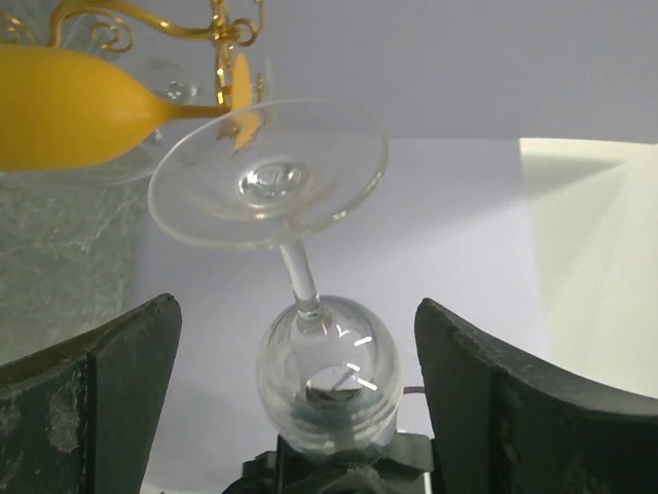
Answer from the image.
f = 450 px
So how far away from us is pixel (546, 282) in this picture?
I'd estimate 103.2 cm.
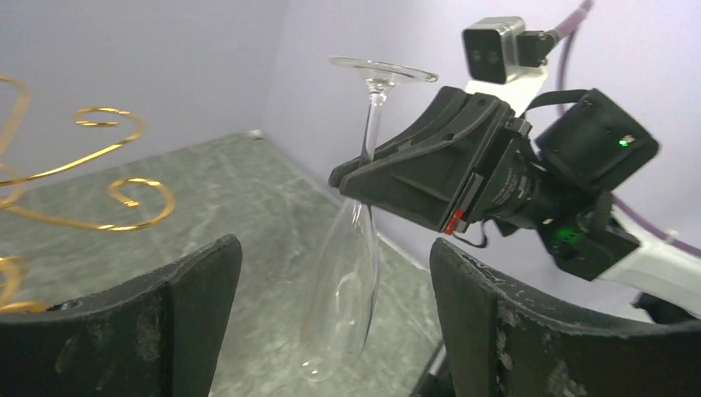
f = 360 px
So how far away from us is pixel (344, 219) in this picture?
I'd estimate 24.7 cm.
